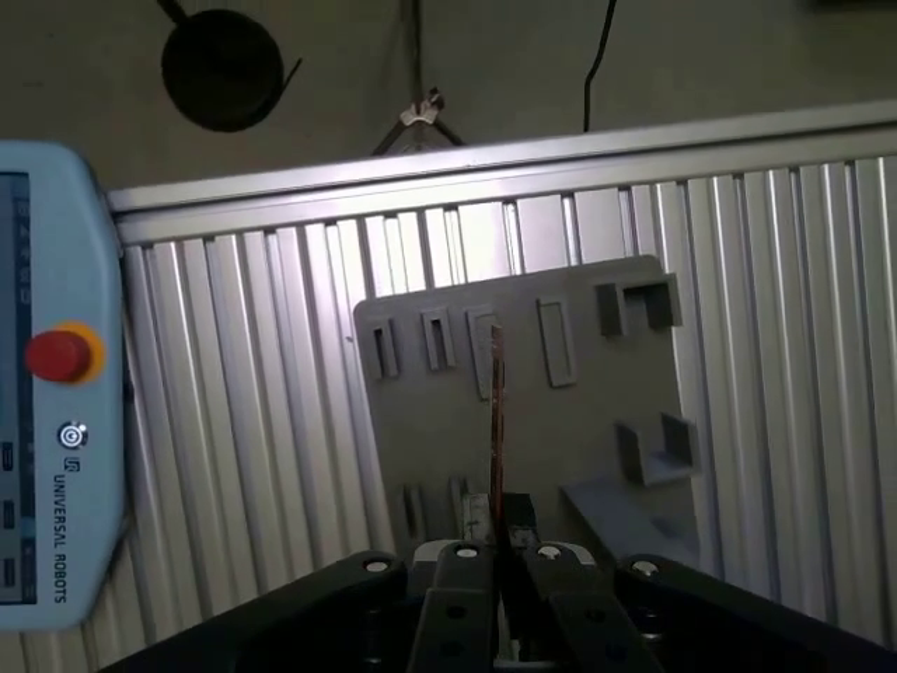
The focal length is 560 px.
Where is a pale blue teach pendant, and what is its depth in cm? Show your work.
Pixel: (49, 422)
Endpoints: (63, 147), (63, 628)
Span in pixels = 628 - 147 = 481 px
Real span ≈ 28.9 cm
Depth = focal length × real span / span in pixels = 560 × 28.9 / 481 = 33.6 cm
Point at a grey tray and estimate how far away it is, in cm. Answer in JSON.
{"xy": [589, 407], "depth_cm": 37.0}
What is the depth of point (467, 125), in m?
1.144
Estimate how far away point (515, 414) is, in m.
0.367
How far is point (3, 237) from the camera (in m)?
0.323
